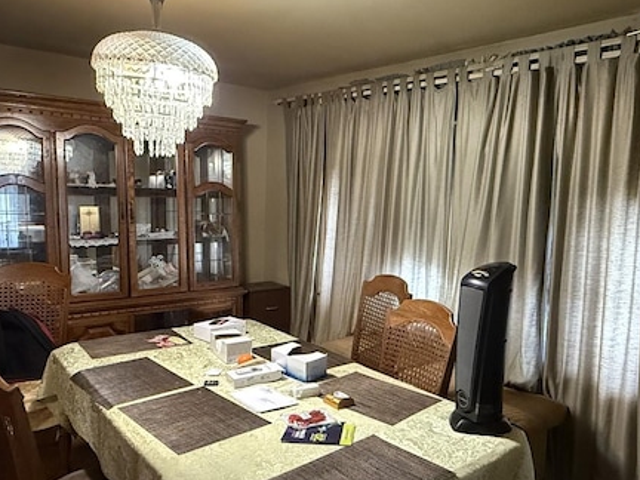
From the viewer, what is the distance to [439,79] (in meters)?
2.89

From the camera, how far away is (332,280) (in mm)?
3679

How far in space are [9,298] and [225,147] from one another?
1.64 meters

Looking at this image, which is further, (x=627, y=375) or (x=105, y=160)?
(x=105, y=160)

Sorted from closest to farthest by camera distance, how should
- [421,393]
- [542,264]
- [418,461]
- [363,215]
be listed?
[418,461] < [421,393] < [542,264] < [363,215]

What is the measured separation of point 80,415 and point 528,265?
6.55 feet

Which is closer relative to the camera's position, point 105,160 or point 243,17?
point 243,17

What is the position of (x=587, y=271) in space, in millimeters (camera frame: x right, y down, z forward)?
(1223, 145, 2240)

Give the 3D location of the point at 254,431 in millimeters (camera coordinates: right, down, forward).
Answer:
(-191, 570, 1554)

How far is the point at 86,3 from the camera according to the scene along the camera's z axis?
2432 millimetres

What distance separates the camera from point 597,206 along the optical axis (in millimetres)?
2202

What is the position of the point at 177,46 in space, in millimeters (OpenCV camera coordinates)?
(-479, -658, 1832)

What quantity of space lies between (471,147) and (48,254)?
2552 millimetres

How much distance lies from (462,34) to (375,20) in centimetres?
48

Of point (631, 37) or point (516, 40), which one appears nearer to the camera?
point (631, 37)

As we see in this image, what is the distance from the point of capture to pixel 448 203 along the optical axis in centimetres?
289

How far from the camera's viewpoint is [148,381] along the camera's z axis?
196 centimetres

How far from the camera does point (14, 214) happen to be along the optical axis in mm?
3233

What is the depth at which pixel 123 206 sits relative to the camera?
3.47 metres

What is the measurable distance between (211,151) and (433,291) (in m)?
1.93

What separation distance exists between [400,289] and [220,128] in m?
1.95

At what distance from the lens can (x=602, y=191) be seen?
219 cm

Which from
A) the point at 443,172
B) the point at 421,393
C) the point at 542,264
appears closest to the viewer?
the point at 421,393
